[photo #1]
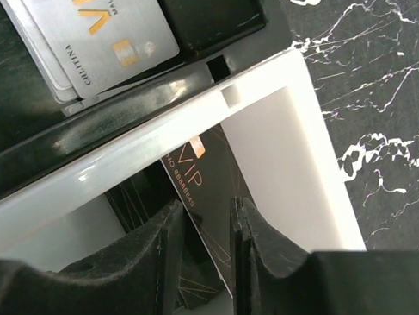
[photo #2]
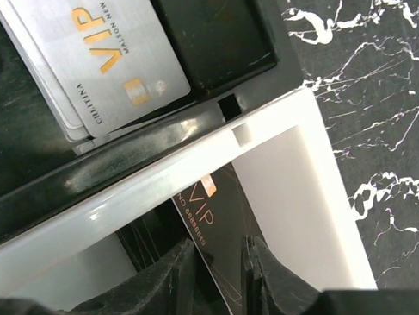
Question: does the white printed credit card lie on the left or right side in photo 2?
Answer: Left.

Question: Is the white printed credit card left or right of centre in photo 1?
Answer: Left.

